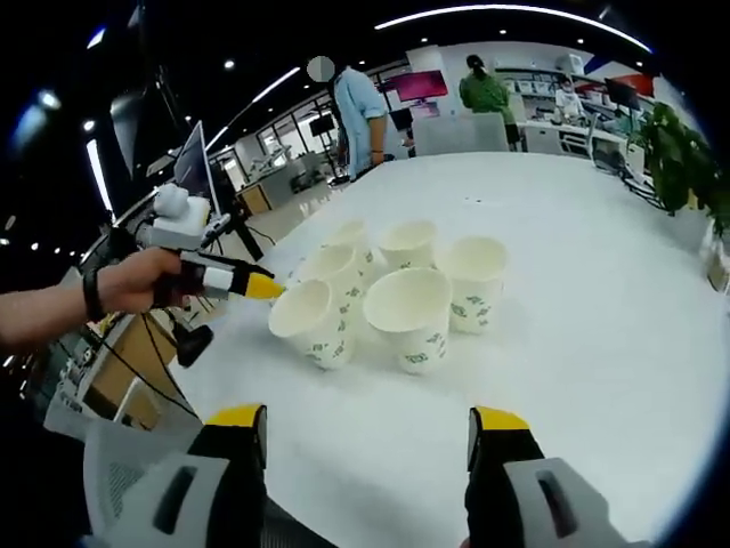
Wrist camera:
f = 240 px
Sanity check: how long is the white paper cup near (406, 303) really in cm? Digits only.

9.5

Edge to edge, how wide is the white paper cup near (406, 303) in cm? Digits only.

6.4

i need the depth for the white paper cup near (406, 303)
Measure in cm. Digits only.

19.9

